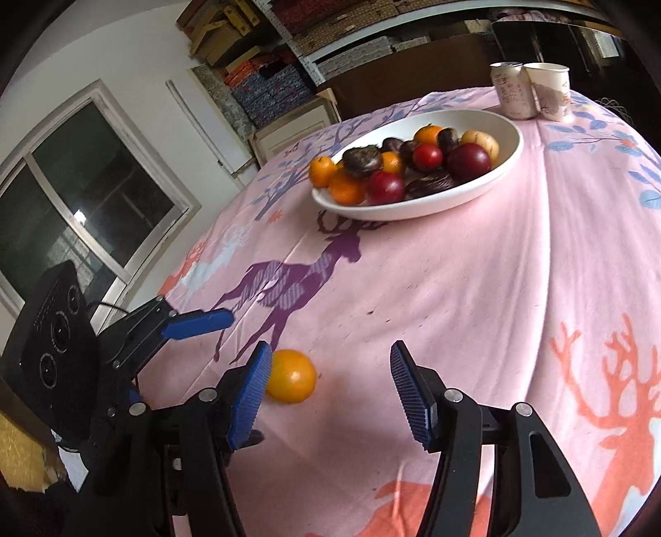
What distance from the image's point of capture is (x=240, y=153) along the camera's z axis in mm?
1437

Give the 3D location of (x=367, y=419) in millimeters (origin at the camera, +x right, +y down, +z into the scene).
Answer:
(20, 78, 128)

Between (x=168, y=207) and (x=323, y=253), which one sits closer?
(x=323, y=253)

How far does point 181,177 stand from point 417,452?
61.46 inches

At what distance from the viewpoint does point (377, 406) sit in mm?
131

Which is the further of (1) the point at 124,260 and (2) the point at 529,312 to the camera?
(1) the point at 124,260

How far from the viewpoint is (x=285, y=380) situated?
0.145 meters

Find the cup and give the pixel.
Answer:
(552,91)

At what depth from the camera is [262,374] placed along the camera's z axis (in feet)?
0.340

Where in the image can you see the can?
[512, 93]

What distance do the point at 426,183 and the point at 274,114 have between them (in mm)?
1584

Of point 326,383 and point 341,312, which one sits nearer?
point 326,383

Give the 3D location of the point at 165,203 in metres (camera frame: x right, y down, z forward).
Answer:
(-0.988, -0.465, 1.225)

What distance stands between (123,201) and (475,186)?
167.1cm

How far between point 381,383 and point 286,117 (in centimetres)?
151.1

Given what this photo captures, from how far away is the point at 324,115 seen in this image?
1111 mm

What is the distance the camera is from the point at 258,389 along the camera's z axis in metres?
0.095

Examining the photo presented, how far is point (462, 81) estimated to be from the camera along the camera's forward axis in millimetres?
729

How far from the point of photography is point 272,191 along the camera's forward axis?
0.487 meters
